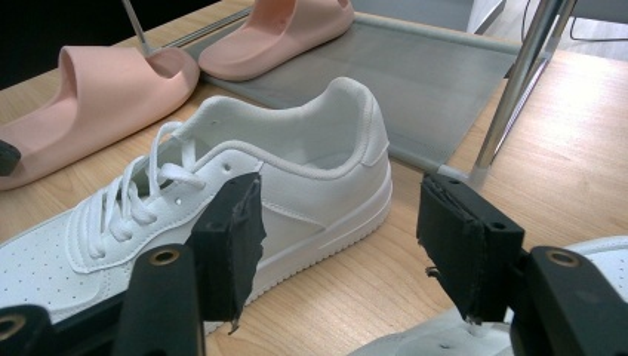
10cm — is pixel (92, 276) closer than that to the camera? no
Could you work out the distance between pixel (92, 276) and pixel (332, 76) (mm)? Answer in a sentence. The 3D distance between pixel (92, 276) and pixel (332, 76) comes to 325mm.
